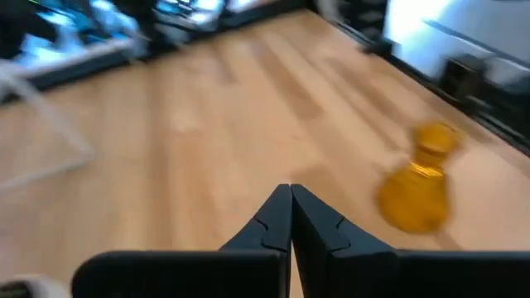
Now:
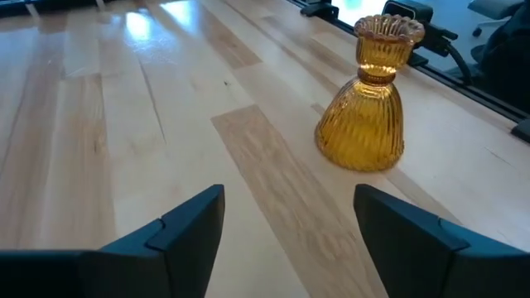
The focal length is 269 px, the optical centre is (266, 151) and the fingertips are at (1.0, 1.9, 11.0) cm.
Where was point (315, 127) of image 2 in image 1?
[375, 187]
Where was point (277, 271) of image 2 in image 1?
out of view
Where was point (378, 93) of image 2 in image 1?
[430, 177]
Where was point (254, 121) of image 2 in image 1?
[323, 179]
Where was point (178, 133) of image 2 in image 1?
[262, 190]
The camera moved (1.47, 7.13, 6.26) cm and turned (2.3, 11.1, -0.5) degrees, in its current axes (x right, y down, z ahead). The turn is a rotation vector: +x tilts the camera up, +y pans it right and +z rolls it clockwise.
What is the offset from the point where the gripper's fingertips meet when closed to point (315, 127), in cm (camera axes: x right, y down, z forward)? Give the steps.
In image 1: (375, 187)
Lens distortion: small
With the camera's turn undone = (375, 187) rotated by (-2.3, -11.1, 0.5) degrees = (318, 196)
Shift in y = 196 - 127 = 69 px
Pixels from centre = 196 - 151 = 45 px
Depth = (focal length * move down - pixels from centre * move ahead) / shift = (269 * 7.13 - 45 * 6.26) / 69 = (1917.97 - 281.7) / 69 = 1636.27 / 69 = 23.7 cm
Right of the camera = (x - centre x) * depth / focal length = (315 - 266) * 23.7 / 269 = 4.3 cm
Down from the camera = (y - centre y) * depth / focal length = (127 - 151) * 23.7 / 269 = -2.1 cm
From the fingertips = (right, down, depth) - fingertips = (4.3, -2.1, 23.7) - (1.0, 1.9, 11.0) = (3.3, -4.0, 12.7) cm
Would closing now pinch that exact spot? no
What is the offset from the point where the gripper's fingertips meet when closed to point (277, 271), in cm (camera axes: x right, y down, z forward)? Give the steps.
In image 1: out of view, so can't triangulate
Depth by eye: about 15.0 cm
Right of the camera = (x - centre x) * depth / focal length = (277 - 266) * 15.0 / 269 = 0.6 cm
Down from the camera = (y - centre y) * depth / focal length = (271 - 151) * 15.0 / 269 = 6.7 cm
From the fingertips = (right, down, depth) - fingertips = (0.6, 6.7, 15.0) - (1.0, 1.9, 11.0) = (-0.4, 4.8, 4.0) cm
Would closing now pinch that exact spot? no
